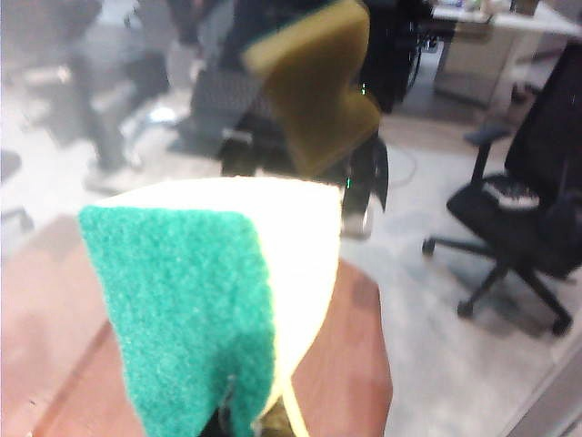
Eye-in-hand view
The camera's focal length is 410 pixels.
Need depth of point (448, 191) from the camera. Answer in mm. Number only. 2555
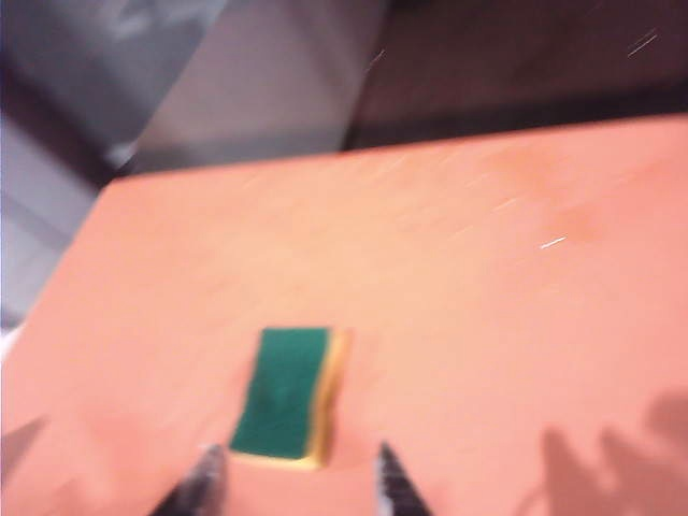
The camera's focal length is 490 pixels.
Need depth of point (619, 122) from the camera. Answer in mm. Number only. 446
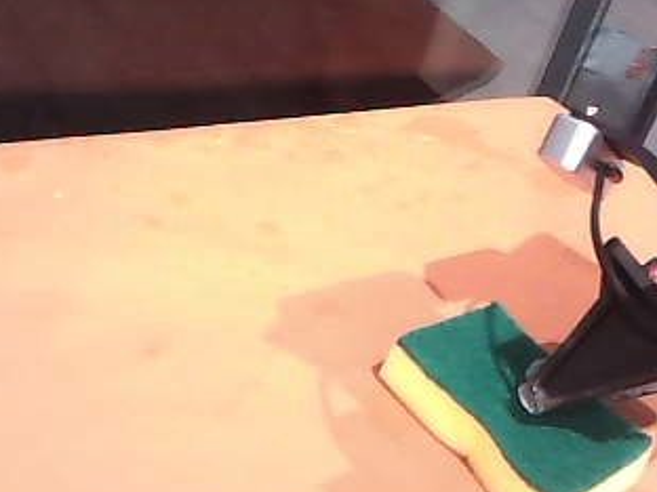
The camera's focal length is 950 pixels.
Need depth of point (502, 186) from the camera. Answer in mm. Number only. 640
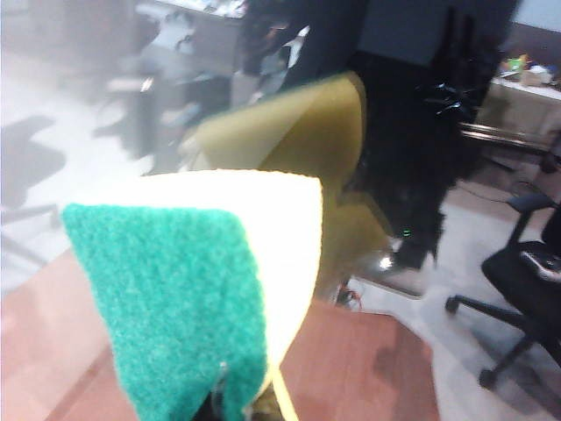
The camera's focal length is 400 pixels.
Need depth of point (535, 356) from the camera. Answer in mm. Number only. 1778
